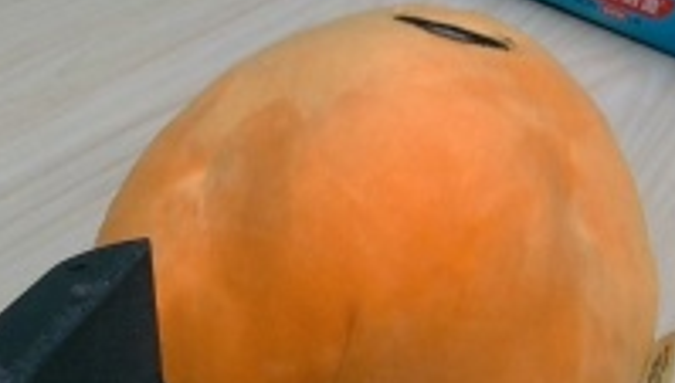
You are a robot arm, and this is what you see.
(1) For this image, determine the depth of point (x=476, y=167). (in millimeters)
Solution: 129
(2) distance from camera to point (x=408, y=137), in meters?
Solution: 0.130
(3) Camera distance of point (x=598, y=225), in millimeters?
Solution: 144
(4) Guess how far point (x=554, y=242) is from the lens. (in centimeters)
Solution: 13.0
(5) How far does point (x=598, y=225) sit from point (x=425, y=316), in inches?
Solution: 1.9
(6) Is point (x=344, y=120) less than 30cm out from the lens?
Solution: Yes
